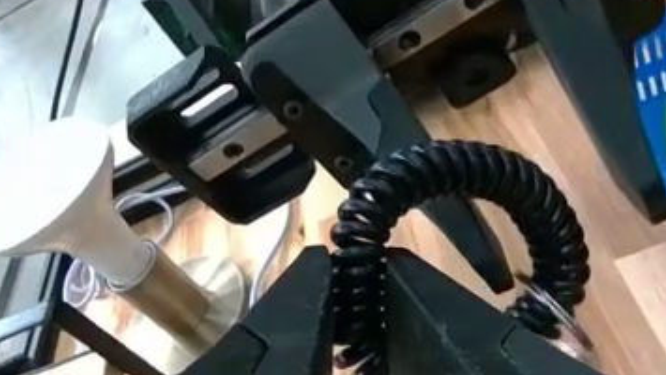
Operator: The spot at column 460, row 312 is how far from the camera?
Robot: Approximately 0.08 metres.
Operator: Say the depth of the spot at column 462, row 156.
Robot: Approximately 0.11 metres.
Operator: Estimate how far from the lens the spot at column 486, row 257 is.
Robot: Approximately 0.11 metres.
Operator: Estimate the extra distance from the camera to the spot at column 62, row 282 compared with the spot at column 40, row 210.
Robot: Approximately 0.20 metres.
Operator: What depth does the camera see the spot at column 378, row 233 at?
Robot: Approximately 0.10 metres.
